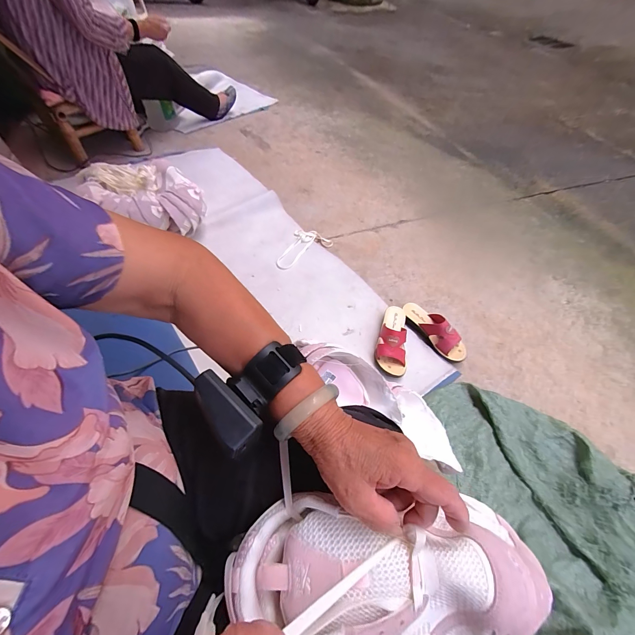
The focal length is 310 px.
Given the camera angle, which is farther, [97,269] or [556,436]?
[556,436]

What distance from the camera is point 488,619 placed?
0.731 ft

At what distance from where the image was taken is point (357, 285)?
1.05 meters

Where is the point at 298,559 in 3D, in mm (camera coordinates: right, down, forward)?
(-15, 186, 236)

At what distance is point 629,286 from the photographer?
1160mm

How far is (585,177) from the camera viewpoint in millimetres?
1653

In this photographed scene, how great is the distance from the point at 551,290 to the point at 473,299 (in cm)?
31.6

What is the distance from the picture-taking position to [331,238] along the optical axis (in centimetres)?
118.2

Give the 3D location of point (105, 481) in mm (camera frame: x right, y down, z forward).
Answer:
(-134, 104, 194)

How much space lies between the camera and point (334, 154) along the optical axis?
1618 mm

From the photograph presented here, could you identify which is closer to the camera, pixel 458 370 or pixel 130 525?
pixel 130 525

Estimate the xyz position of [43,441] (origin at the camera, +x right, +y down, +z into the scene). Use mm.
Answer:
(-147, 67, 165)

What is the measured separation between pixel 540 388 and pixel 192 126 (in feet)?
6.68

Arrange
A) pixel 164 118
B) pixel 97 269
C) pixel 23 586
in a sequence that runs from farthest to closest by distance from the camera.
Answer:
pixel 164 118, pixel 97 269, pixel 23 586

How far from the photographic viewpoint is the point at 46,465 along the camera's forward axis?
0.16 meters

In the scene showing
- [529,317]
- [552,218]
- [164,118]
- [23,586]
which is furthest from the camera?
[164,118]

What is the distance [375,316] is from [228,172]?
3.361 ft

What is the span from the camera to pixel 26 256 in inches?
6.69

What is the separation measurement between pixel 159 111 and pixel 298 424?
6.264 ft

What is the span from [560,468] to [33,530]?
3.117ft

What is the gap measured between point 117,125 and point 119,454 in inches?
62.49

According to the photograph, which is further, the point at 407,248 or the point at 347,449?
the point at 407,248

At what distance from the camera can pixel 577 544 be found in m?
0.63
